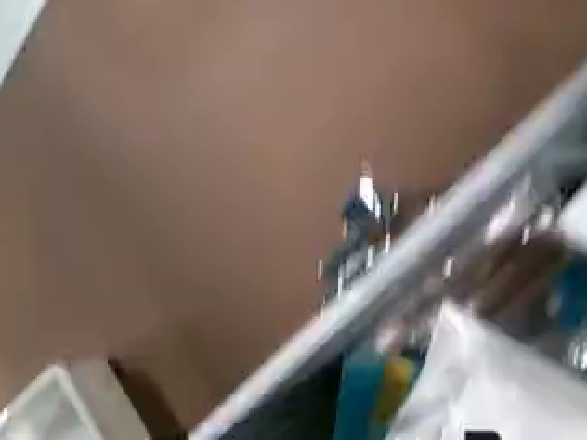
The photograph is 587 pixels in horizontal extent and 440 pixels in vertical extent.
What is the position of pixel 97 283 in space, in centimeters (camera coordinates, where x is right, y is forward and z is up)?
(-11.7, 45.0, -3.8)

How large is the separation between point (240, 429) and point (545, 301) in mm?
122

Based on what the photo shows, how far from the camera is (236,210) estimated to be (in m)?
0.378

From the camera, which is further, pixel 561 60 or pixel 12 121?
pixel 12 121

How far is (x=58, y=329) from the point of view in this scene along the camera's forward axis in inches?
18.80

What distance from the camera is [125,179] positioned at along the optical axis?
421 millimetres

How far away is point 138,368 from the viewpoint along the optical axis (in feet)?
1.446

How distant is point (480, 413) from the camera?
8.99 inches

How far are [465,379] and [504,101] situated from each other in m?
0.119

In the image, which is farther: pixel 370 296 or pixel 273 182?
pixel 273 182

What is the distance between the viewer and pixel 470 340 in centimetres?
23.4

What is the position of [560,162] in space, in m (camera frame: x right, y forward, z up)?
(0.080, 0.208, 0.017)

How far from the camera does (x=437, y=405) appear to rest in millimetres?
239

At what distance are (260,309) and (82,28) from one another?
0.628 ft

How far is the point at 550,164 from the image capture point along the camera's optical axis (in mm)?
205

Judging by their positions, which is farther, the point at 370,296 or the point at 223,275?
the point at 223,275

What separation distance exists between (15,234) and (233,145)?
0.637 feet

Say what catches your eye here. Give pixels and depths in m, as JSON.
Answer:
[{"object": "case", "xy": [313, 349], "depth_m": 0.214}]
